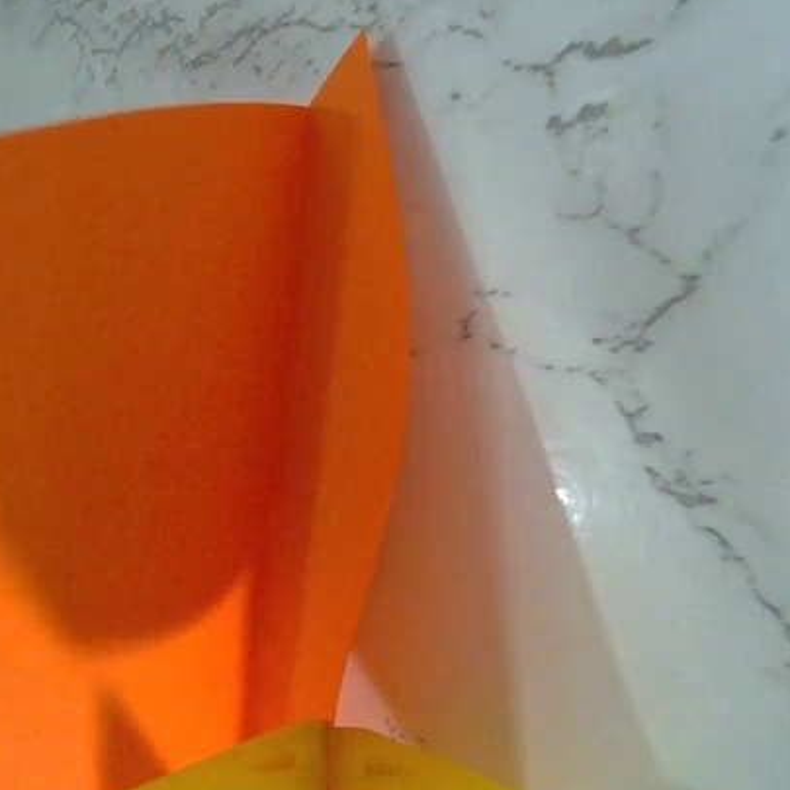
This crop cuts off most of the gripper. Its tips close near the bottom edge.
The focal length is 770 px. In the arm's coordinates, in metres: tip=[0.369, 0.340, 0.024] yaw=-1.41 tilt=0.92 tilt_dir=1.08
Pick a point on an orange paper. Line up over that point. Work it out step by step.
Orange paper: pixel (77, 374)
Spot straight below the gripper: (384, 751)
Error right in the image ≈ -0.018 m
Error up in the image ≈ 0.046 m
Image right, in the arm's axes = (cos(yaw), sin(yaw)) = (cos(-1.41), sin(-1.41)) = (0.160, -0.987)
Image up, in the arm's axes = (-sin(yaw), cos(yaw)) = (0.987, 0.160)
Move = error right × image right + error up × image up = -0.018 × (0.160, -0.987) + 0.046 × (0.987, 0.160) = (0.043, 0.025) m
Target = tip + move = (0.369, 0.340) + (0.043, 0.025) = (0.412, 0.365) m
Length of the move = √(0.043² + 0.025²) = 0.050 m
Lined up to begin with (within 0.02 m)? 0.050 ≥ 0.02, so no
